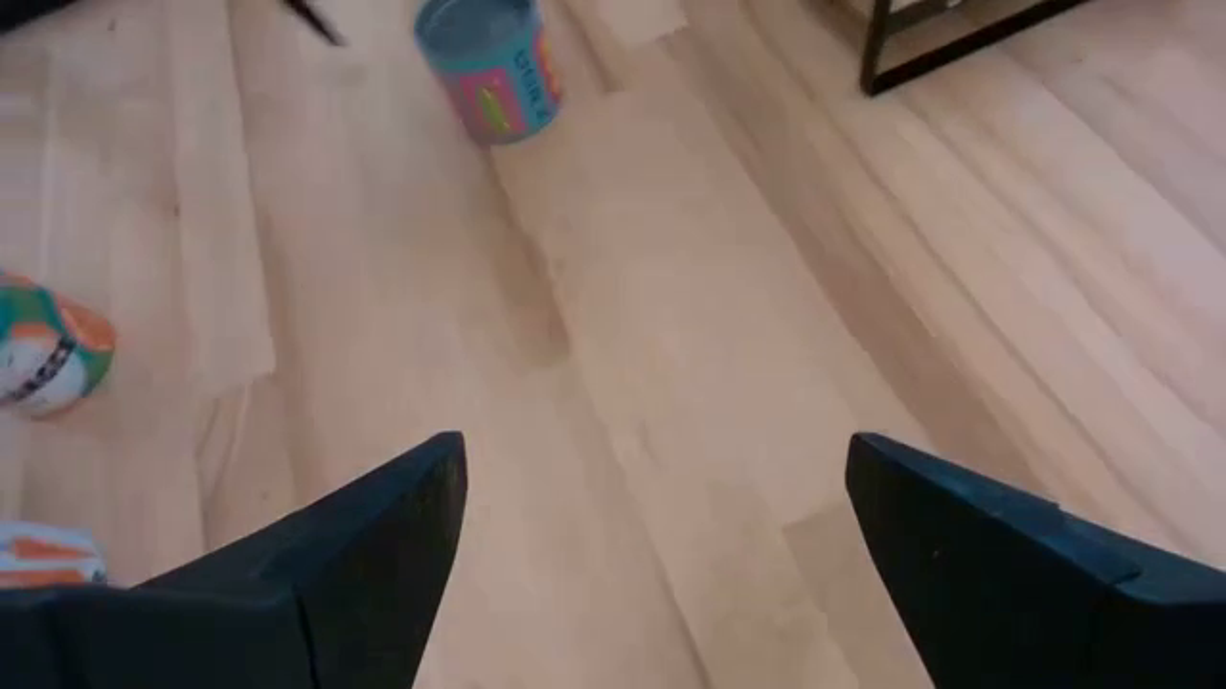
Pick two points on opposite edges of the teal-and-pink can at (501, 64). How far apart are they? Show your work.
Real size ≈ 5.3 cm
Endpoints: (439, 78), (544, 55)
Apparent size = √((544 − 439)² + (78 − 55)²) = 107 px
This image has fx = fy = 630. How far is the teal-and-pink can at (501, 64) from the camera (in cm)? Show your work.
Distance from the camera = focal length × real size / apparent size = 630 × 5.3 / 107 = 31.2 cm
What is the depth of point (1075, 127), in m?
0.28
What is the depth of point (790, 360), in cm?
26.1
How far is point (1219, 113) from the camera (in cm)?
27.3
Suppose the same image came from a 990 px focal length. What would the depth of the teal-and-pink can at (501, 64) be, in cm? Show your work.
Distance from the camera = focal length × real size / apparent size = 990 × 5.3 / 107 = 49.0 cm
